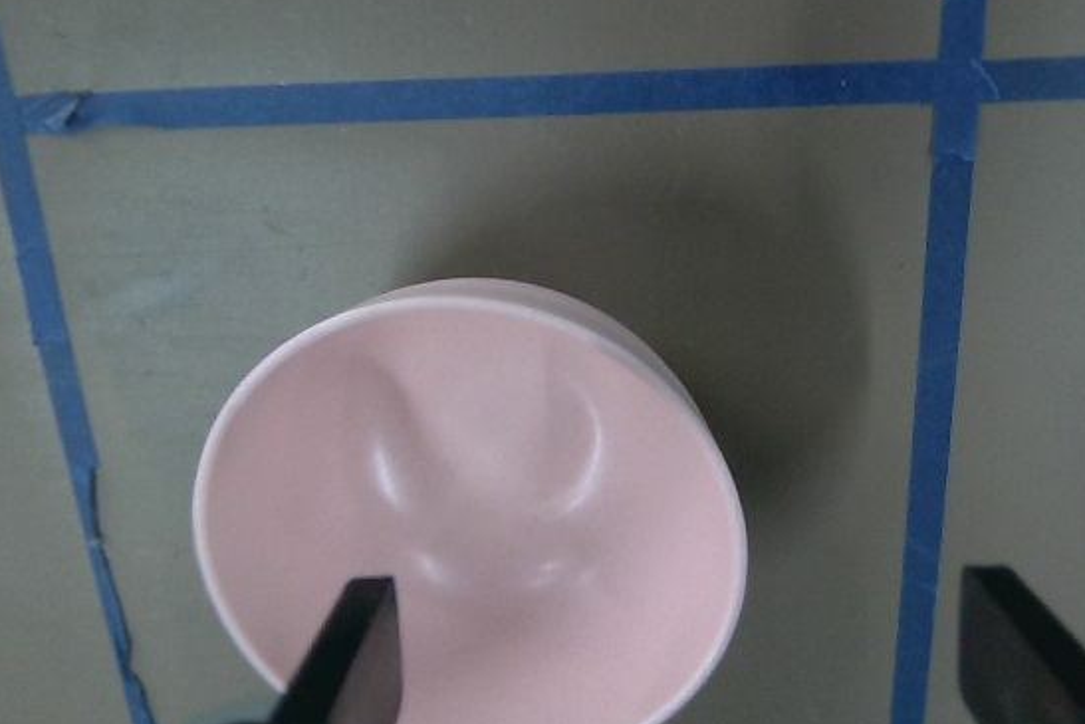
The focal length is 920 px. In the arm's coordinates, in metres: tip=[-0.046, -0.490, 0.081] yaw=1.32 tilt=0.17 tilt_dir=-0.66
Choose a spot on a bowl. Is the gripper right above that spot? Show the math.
Bowl: at (475, 441)
Spot straight below the gripper: (674, 468)
Gap right in the picture ≈ -0.052 m
Gap up in the picture ≈ -0.009 m (measured in the arm's xy plane; from this camera angle, the point appears above the landing spot)
Picture right, in the arm's axes = (cos(yaw), sin(yaw)) = (cos(1.32), sin(1.32)) = (0.248, 0.969)
Picture up, in the arm's axes = (-sin(yaw), cos(yaw)) = (-0.969, 0.248)
Move = gap right · picture right + gap up · picture up = -0.052 · (0.248, 0.969) + (-0.009) · (-0.969, 0.248) = (-0.004, -0.053) m
Target = tip + move = (-0.046, -0.490) + (-0.004, -0.053) = (-0.050, -0.543) m
Distance to move = √((-0.004)² + (-0.053)²) = 0.053 m
Lined up (within 0.02 m)? 0.053 ≥ 0.02, so no
